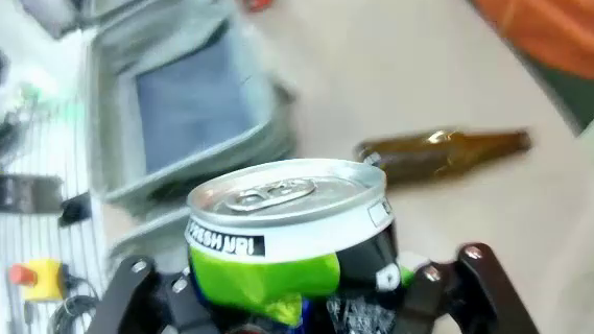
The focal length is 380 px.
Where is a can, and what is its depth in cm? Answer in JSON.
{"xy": [281, 233], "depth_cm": 9.5}
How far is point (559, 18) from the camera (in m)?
0.38
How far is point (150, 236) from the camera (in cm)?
34.9
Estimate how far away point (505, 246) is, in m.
0.34
